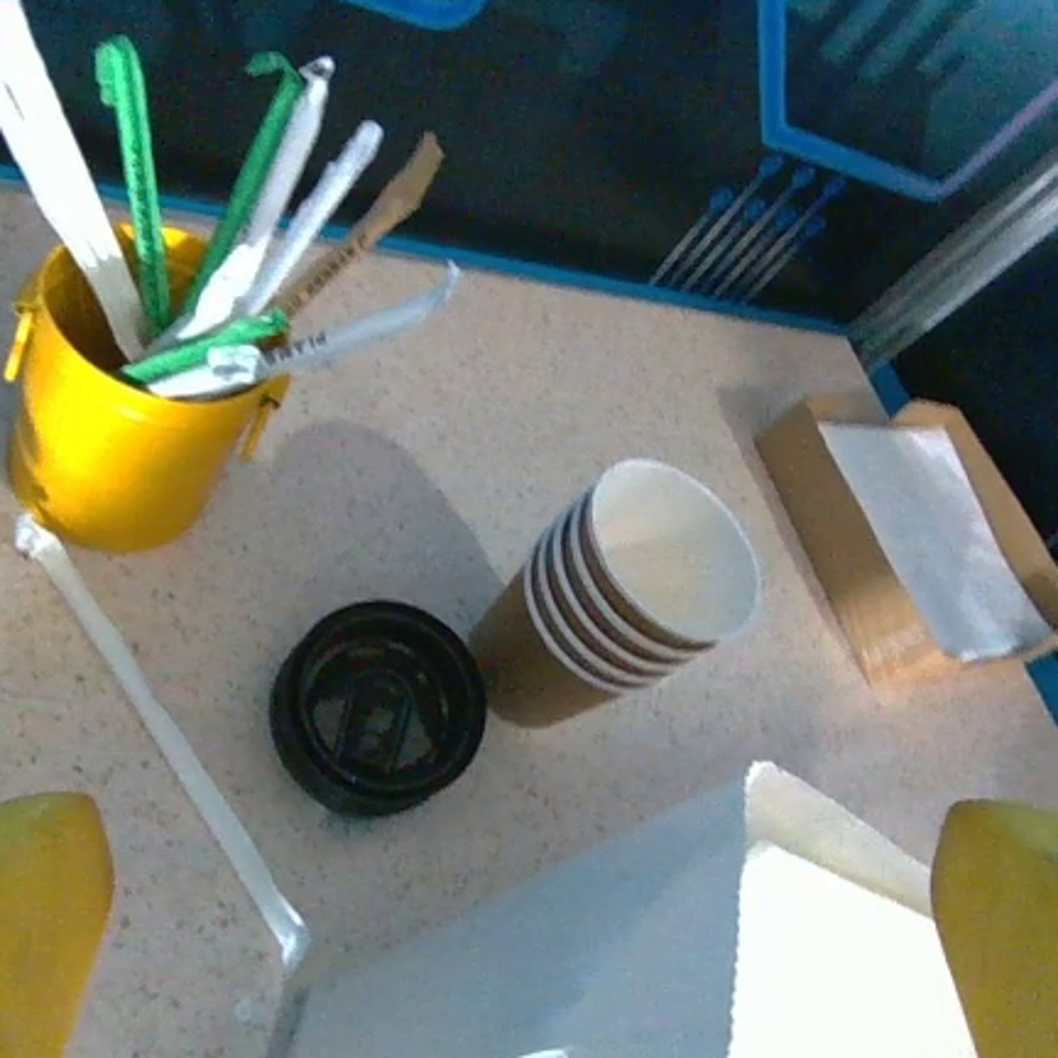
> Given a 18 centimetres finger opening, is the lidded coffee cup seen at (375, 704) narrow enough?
Yes.
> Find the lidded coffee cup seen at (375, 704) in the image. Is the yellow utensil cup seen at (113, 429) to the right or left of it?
Left.
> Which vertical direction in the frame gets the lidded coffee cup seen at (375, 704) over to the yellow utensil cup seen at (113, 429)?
Up.
